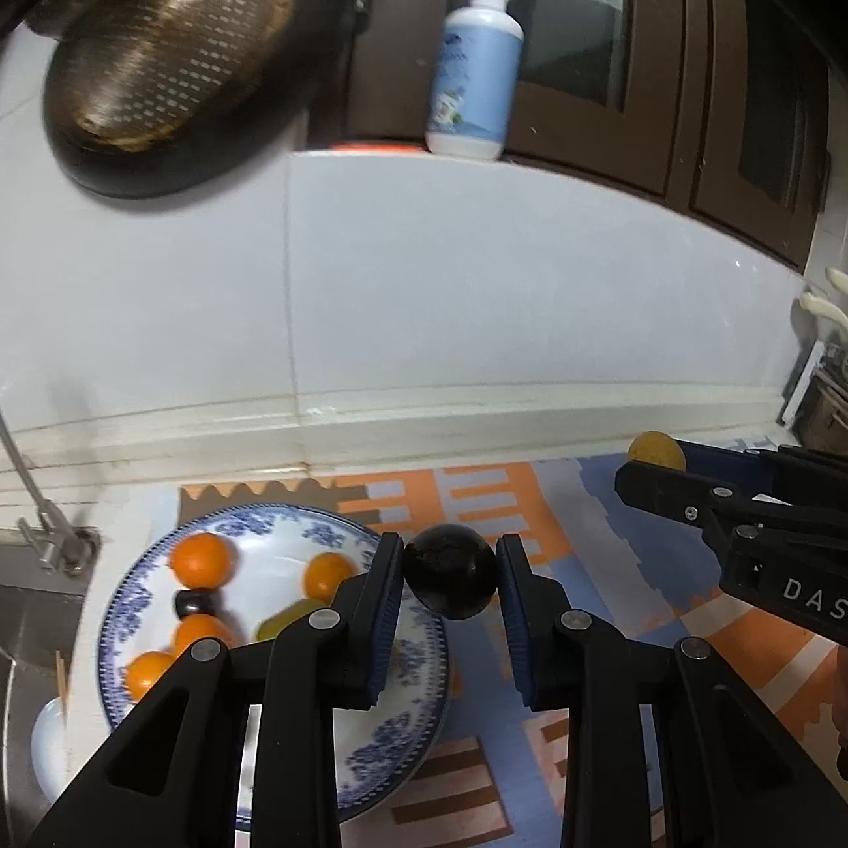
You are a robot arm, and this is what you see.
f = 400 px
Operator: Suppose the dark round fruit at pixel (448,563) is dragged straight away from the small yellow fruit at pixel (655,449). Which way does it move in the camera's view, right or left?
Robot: left
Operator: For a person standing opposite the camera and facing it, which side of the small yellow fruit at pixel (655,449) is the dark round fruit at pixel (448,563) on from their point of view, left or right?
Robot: right
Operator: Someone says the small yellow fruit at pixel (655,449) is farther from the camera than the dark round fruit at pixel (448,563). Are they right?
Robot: yes
